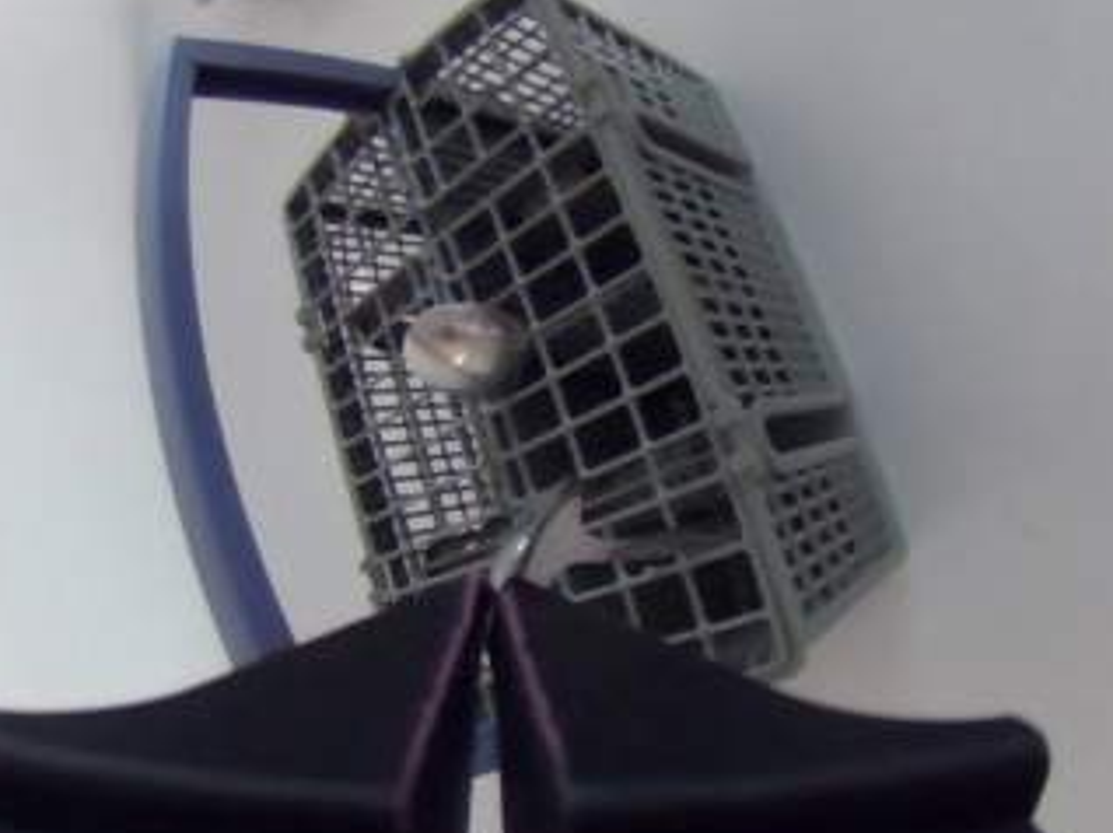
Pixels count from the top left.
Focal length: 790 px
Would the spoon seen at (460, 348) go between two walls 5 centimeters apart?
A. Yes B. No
A
